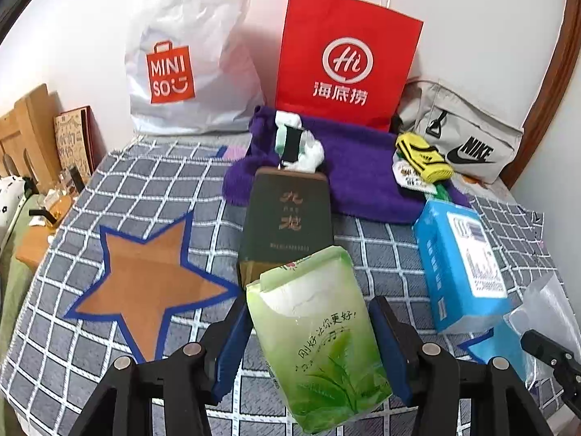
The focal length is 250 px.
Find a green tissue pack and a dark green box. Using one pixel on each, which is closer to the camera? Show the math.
Green tissue pack: at (319, 333), depth ≈ 9.6 cm
Dark green box: at (287, 223), depth ≈ 21.1 cm
Compare the depths: 9.6 < 21.1
Closer to the camera: green tissue pack
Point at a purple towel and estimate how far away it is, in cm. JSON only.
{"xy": [356, 166], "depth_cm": 39.6}
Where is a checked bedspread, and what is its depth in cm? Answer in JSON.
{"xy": [112, 207], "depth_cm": 25.4}
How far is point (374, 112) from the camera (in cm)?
41.5
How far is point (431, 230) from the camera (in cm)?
27.5
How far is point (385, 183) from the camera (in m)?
0.38
